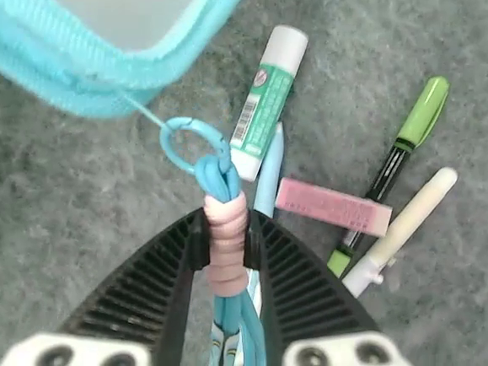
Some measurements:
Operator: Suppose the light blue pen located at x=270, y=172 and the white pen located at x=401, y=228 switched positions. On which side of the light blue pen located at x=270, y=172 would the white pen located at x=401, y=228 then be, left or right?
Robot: left
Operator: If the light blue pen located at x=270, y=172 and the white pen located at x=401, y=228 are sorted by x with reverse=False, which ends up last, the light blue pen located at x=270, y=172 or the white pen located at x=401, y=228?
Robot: the white pen
